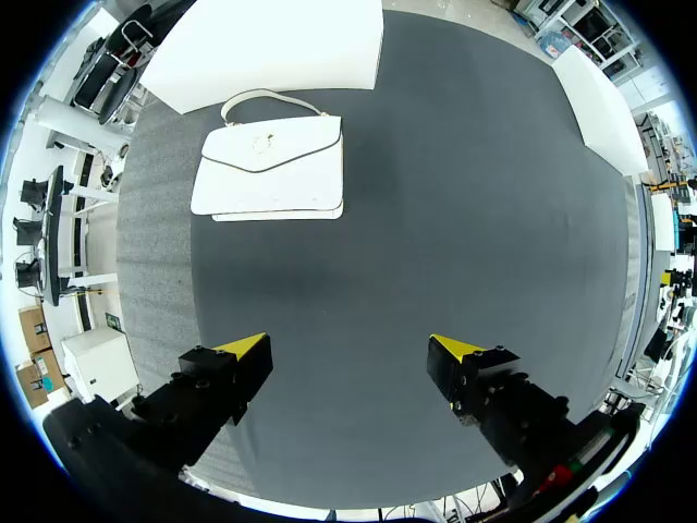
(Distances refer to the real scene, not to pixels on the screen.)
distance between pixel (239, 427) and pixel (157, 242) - 39.3 cm
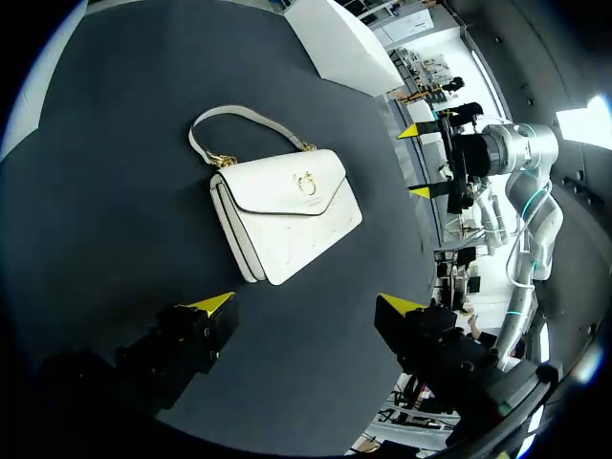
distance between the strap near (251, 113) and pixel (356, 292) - 38.6 cm
